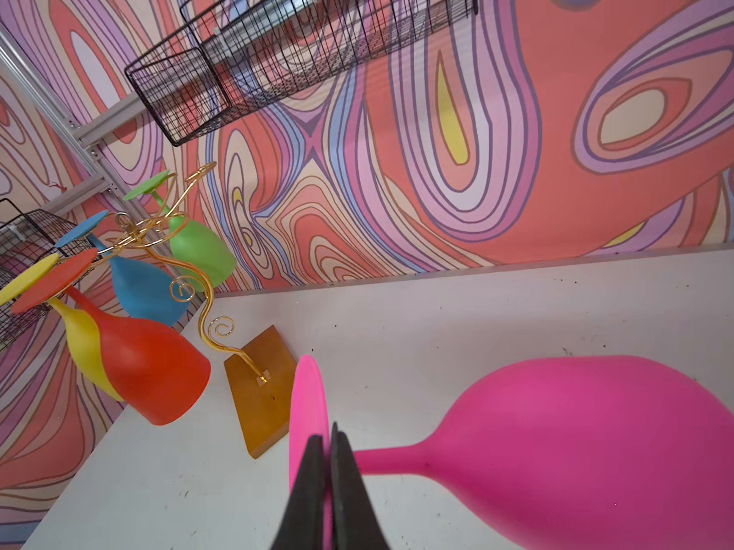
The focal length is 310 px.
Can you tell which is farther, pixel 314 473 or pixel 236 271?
pixel 236 271

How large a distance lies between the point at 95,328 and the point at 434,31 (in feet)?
1.76

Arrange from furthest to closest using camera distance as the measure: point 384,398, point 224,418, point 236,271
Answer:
point 236,271
point 224,418
point 384,398

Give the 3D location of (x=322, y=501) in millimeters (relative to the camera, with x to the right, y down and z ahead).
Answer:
(-10, 47, 67)

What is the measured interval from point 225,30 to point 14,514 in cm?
85.9

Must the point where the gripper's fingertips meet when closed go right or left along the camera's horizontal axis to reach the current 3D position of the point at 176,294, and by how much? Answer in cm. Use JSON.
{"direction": "left", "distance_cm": 26.9}

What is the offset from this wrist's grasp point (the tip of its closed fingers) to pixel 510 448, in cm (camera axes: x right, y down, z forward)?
(6.8, 1.1, 3.2)

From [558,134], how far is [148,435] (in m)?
0.81

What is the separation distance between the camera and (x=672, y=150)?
443mm

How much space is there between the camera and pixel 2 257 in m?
0.47

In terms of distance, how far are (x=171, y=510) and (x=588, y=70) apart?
2.541 ft

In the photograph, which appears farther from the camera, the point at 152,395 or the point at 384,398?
the point at 384,398

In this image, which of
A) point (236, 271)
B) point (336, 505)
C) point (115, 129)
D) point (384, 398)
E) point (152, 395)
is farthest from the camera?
point (236, 271)

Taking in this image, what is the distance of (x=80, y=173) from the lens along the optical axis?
2.013ft

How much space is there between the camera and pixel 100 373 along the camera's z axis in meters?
0.32

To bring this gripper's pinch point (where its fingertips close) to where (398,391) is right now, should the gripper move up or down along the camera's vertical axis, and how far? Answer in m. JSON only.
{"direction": "down", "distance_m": 0.105}

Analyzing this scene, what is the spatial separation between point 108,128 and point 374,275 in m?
0.62

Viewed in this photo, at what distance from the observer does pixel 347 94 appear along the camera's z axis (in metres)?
0.48

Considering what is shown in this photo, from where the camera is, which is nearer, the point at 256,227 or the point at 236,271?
the point at 256,227

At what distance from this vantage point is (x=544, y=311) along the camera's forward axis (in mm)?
478

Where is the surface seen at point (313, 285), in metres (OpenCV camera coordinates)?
(-0.134, 0.024, 0.731)

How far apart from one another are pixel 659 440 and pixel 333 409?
0.39m

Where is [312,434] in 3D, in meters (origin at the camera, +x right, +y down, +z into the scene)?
(-0.017, 0.044, 0.089)

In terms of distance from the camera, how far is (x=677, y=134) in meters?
0.43

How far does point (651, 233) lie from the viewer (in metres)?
0.51

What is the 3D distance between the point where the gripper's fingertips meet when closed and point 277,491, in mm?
385

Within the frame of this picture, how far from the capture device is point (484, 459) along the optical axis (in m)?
0.13
